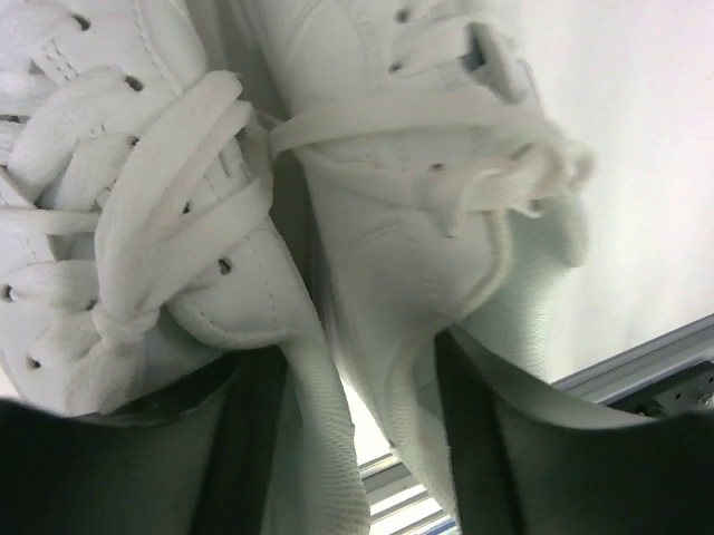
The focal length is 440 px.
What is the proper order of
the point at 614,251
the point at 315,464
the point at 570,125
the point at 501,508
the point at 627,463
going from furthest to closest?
the point at 614,251
the point at 570,125
the point at 315,464
the point at 501,508
the point at 627,463

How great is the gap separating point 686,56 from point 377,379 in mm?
260

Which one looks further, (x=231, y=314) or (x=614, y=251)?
(x=614, y=251)

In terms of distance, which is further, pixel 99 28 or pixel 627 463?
pixel 99 28

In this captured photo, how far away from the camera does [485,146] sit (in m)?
0.094

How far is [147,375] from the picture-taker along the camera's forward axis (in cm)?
8.7

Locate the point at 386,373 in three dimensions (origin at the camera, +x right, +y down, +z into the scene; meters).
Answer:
(0.007, 0.030, 0.125)

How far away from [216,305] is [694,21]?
0.958 ft

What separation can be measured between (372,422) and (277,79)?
206 mm

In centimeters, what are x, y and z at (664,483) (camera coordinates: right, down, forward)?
(2.7, 1.9, 3.9)

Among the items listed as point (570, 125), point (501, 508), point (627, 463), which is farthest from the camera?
point (570, 125)

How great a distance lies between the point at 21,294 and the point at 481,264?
0.300 ft

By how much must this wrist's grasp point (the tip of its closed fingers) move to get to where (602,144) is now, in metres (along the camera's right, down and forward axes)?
(0.138, -0.090, 0.097)

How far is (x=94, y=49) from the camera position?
0.269 feet

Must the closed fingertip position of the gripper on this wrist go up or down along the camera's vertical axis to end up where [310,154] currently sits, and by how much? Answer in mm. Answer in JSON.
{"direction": "up", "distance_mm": 50}

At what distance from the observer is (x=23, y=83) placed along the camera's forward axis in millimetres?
78

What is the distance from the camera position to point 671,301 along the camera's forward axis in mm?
334

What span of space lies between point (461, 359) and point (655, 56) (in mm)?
232

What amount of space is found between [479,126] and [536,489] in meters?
0.071

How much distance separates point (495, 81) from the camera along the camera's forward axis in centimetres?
10.3

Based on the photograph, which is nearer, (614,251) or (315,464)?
(315,464)

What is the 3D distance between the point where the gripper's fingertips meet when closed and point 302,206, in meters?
0.070

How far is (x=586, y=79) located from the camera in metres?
0.225

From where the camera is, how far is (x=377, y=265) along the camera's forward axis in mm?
113

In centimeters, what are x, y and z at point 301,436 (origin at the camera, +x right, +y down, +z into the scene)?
(-1.7, 4.6, 12.1)

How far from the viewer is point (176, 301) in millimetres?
86

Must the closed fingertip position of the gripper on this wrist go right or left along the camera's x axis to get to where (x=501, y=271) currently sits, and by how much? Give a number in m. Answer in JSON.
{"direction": "right", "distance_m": 0.033}
